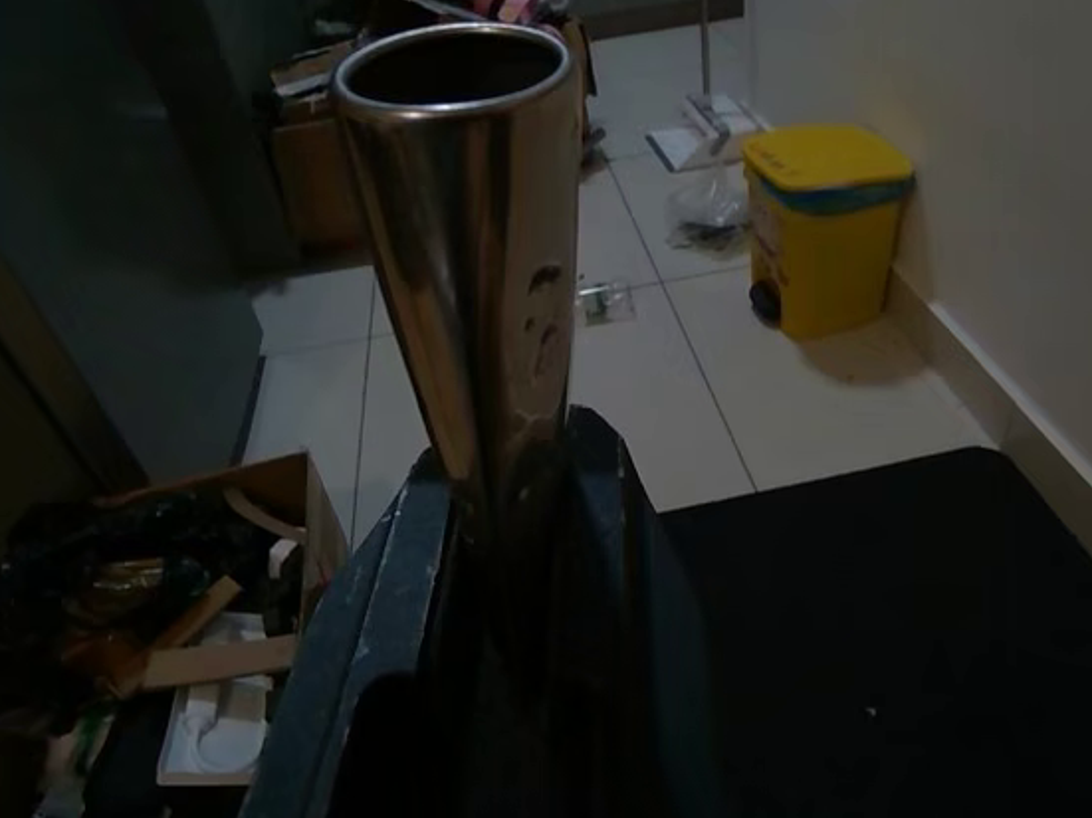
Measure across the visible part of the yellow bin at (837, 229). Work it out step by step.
Physical span ≈ 22.0 cm
Opposite edges: (752, 234), (896, 226)
Apparent span = √((896 - 752)² + (234 - 226)²) = 144 px
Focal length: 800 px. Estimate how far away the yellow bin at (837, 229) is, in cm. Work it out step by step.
Depth = focal length · physical span / apparent span = 800 · 22.0 / 144 = 122.2 cm
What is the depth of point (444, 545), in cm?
7.3
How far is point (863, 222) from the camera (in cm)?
117.3
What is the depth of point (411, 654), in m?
0.064
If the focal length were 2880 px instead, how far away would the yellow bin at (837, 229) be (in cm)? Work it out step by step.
Depth = focal length · physical span / apparent span = 2880 · 22.0 / 144 = 440.0 cm
